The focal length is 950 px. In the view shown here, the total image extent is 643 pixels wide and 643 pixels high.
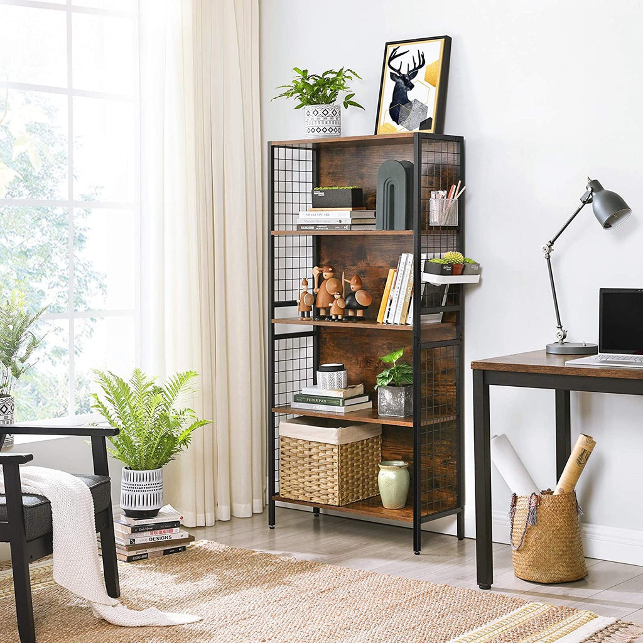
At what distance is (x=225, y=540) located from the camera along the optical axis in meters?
4.00

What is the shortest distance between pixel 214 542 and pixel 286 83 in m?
2.17

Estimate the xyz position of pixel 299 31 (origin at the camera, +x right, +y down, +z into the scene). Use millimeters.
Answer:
(-105, -1372, 4480)

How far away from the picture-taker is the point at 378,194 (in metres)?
3.92

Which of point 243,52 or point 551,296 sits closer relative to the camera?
point 551,296

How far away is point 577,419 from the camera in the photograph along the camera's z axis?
3742 millimetres

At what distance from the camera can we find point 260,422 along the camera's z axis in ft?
14.8

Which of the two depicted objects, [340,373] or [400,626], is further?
[340,373]

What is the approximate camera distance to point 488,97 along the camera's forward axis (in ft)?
12.8

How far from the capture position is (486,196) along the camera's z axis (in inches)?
155

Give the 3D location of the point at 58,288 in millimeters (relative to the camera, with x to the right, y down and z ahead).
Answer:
(-1141, -143, 4117)

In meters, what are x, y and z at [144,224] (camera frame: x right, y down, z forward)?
(-0.82, -0.45, 4.38)

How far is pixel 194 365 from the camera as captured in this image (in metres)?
4.25

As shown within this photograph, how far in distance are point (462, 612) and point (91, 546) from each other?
1.19 m

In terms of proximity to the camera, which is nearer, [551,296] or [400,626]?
[400,626]

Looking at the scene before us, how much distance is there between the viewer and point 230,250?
14.3 feet

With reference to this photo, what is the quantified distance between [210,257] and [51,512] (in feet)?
5.57

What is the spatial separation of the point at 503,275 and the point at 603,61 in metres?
0.91

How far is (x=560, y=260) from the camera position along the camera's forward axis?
3.75 metres

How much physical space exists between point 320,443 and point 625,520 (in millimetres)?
1275

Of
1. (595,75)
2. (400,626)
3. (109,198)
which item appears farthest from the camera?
(109,198)

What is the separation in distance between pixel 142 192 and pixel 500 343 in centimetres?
176

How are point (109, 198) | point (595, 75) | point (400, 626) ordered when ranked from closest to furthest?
point (400, 626) → point (595, 75) → point (109, 198)
